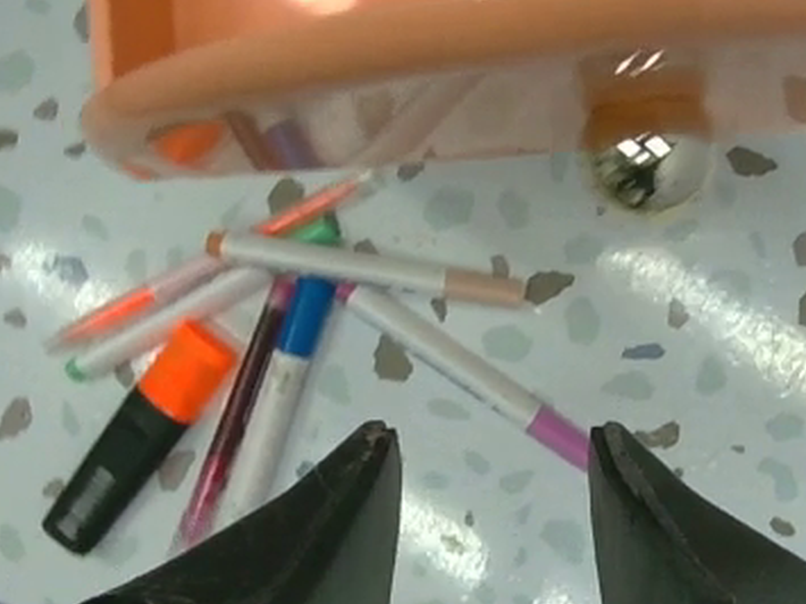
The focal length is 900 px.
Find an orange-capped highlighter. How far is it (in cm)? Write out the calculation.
Pixel: (191, 366)
Endpoints: (59, 543), (216, 334)
Size in the image = sqrt((216 - 59)^2 + (543 - 334)^2) = 261 px
Real size: about 10.7 cm
Distance = focal length * real size / size in the image = 900 * 10.7 / 261 = 36.9 cm
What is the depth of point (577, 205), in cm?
35.4
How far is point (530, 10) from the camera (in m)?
0.11
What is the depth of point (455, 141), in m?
0.16
